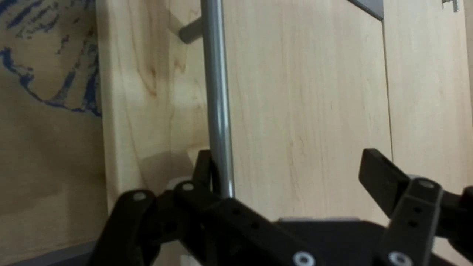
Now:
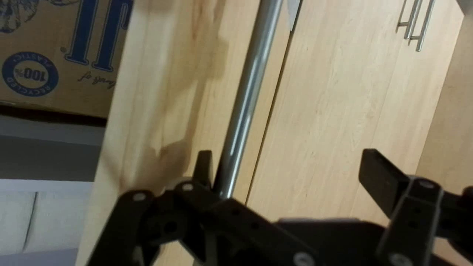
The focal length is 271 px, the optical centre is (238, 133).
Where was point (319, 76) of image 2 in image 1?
[407, 62]
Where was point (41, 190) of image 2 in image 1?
out of view
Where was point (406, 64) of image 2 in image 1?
[446, 29]
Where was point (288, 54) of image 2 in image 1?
[386, 46]
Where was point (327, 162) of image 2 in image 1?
[430, 153]
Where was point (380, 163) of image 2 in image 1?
on the gripper
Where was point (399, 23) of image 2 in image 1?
out of view
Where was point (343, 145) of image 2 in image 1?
[434, 129]
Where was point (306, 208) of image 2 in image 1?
hidden
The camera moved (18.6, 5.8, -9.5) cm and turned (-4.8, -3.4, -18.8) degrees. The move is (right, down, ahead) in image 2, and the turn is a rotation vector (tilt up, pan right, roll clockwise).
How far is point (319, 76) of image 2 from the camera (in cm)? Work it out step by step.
Same point in image 1: (407, 62)
Lens distortion: small
Corrected for the turn = (407, 62) rotated by (4.8, 3.4, 18.8) degrees = (452, 99)
Shift in x = 452 - 319 = 133 px
Pixels from centre = 452 - 238 = 214 px
Depth = (focal length * move right - pixels from centre * move ahead) / shift = (271 * 18.6 - 214 * (-9.5)) / 133 = (5040.6 - (-2033)) / 133 = 7073.6 / 133 = 53.2 cm
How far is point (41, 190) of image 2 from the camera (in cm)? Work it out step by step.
Same point in image 1: out of view, so can't triangulate
Depth by eye ~ 36.2 cm
